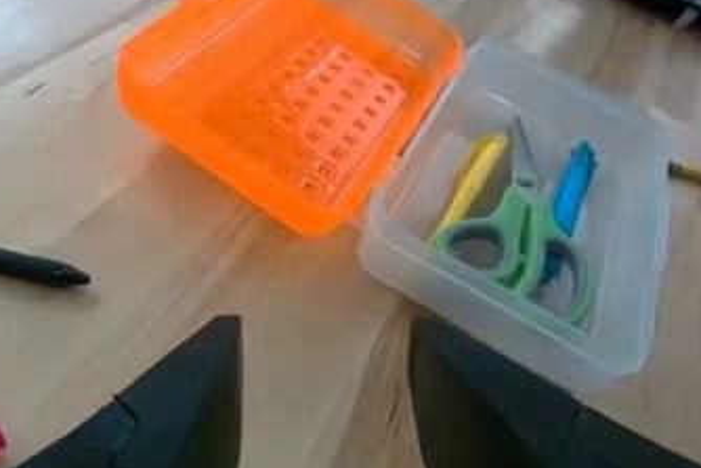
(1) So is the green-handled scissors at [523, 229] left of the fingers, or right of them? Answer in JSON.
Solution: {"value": "right"}
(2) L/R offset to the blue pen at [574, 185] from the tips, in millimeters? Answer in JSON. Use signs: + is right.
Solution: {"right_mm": 160}
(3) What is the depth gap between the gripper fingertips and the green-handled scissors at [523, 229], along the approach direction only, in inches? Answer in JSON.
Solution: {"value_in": 8.8}
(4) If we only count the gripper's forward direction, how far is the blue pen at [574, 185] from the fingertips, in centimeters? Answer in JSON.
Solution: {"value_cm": 27.7}
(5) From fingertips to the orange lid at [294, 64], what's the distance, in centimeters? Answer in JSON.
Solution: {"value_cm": 32.3}
